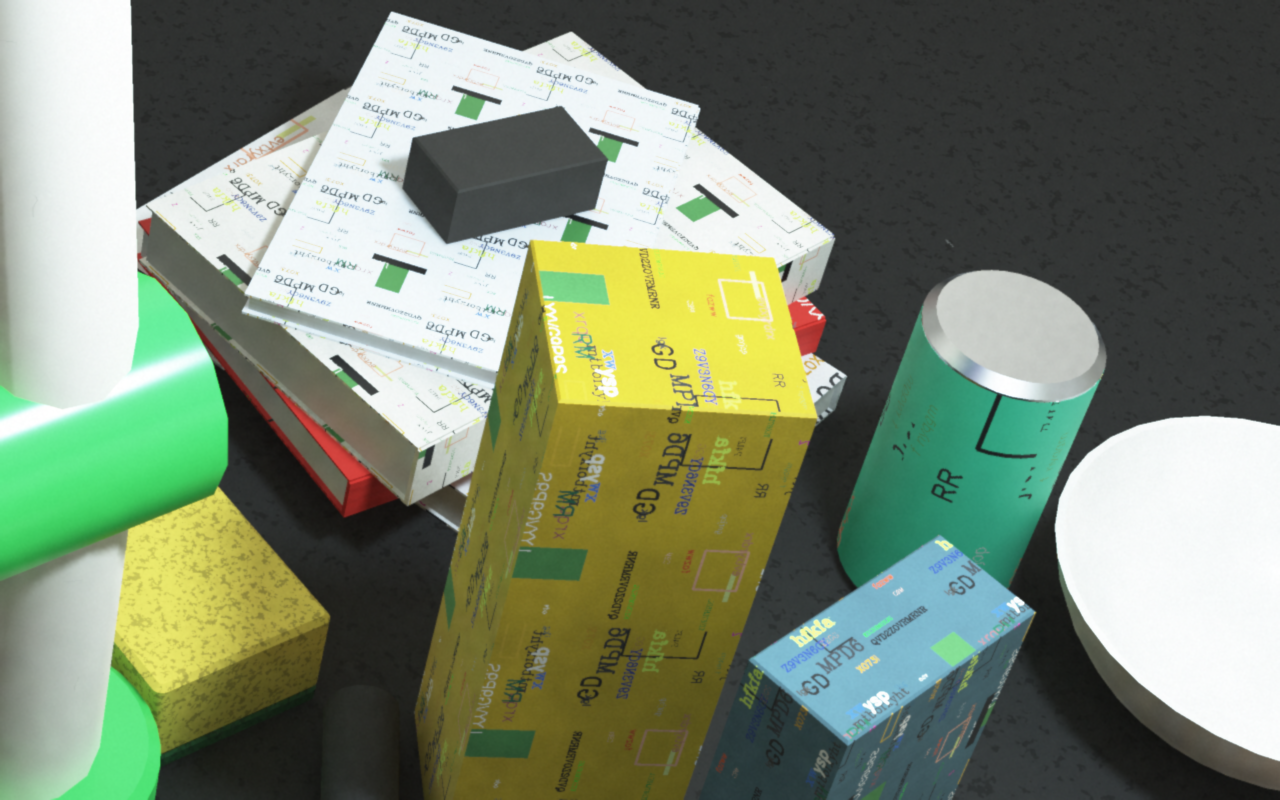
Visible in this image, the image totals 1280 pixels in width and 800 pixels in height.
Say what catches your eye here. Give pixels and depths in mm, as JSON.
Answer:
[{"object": "book", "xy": [387, 250], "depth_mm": 1001}]

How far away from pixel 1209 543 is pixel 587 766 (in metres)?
0.315

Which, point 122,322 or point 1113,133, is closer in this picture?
point 122,322

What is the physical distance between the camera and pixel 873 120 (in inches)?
49.34

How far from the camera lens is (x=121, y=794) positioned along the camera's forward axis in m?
0.848

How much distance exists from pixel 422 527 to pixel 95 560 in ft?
0.788

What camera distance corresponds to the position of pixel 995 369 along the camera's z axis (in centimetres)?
94.7

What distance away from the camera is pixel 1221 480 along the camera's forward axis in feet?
3.510

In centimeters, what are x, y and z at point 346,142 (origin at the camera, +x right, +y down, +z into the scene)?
(-10.9, -9.5, 104.2)

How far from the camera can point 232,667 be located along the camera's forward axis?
89.1 centimetres

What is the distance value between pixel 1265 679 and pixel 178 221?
430 millimetres

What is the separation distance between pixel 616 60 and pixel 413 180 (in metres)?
0.247

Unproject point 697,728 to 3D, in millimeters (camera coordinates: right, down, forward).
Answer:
(18, 101, 861)

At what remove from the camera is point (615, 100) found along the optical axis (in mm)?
1097

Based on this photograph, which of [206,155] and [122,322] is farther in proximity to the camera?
[206,155]

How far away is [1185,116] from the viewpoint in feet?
4.298

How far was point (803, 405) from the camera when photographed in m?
0.777

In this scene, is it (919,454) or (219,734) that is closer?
(219,734)
